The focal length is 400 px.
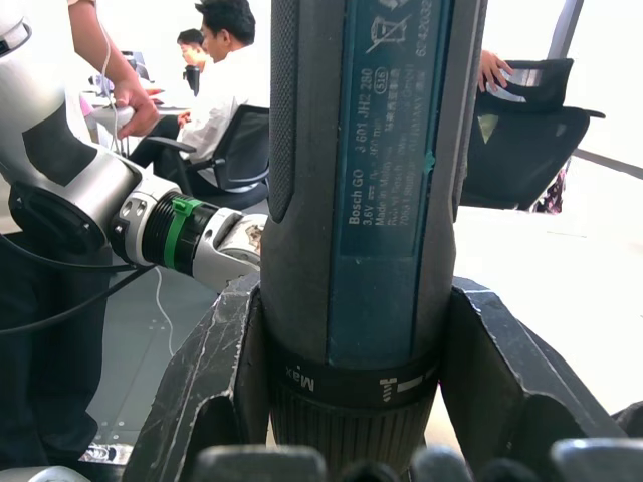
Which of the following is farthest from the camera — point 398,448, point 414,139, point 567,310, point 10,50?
point 567,310

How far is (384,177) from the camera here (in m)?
0.061

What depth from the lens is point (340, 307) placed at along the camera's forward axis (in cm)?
6.7

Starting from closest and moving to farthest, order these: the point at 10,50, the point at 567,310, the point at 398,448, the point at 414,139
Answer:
1. the point at 414,139
2. the point at 398,448
3. the point at 10,50
4. the point at 567,310

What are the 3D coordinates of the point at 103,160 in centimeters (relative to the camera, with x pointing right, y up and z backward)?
(-16.0, 5.6, -28.0)

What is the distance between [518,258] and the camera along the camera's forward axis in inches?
20.04

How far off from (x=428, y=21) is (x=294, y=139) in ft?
0.086

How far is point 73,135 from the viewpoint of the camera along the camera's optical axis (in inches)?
10.34

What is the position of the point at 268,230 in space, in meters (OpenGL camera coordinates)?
(-0.010, 0.001, -0.071)

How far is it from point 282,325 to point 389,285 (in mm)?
21

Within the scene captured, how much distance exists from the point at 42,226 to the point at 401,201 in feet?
0.958

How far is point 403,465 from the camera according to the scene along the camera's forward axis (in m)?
0.085

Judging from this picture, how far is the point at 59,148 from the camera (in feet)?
0.834

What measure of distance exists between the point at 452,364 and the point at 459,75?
53 mm

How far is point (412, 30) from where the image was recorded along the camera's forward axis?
0.057 m

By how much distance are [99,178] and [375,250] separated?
0.272 metres

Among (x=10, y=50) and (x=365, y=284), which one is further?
(x=10, y=50)

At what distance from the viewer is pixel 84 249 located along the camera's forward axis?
10.87 inches

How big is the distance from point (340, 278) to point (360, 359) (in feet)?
0.053

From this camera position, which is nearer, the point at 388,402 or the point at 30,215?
the point at 388,402

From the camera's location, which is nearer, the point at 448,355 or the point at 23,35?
the point at 448,355

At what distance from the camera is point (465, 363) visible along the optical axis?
0.233 feet

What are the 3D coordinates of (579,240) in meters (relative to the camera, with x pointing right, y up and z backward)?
(0.383, -0.004, -0.588)
